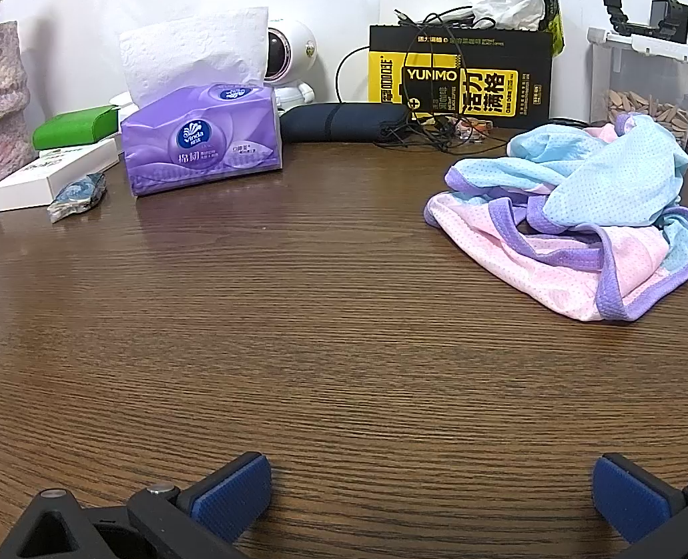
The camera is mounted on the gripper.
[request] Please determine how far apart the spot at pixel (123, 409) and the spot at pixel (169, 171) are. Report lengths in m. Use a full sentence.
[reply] The spot at pixel (169, 171) lies at a distance from the spot at pixel (123, 409) of about 0.257 m.
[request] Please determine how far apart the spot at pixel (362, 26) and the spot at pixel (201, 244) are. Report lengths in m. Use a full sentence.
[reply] The spot at pixel (201, 244) lies at a distance from the spot at pixel (362, 26) of about 0.380 m.
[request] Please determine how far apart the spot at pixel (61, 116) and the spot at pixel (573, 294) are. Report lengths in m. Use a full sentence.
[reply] The spot at pixel (573, 294) lies at a distance from the spot at pixel (61, 116) of about 0.675 m.
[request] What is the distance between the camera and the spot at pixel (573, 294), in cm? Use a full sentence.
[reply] The spot at pixel (573, 294) lies at roughly 21.0 cm from the camera.
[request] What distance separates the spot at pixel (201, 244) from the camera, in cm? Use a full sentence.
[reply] Measured from the camera, the spot at pixel (201, 244) is 30.9 cm away.
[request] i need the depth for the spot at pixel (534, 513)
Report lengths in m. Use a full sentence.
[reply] From where the picture was taken, the spot at pixel (534, 513) is about 0.129 m away.
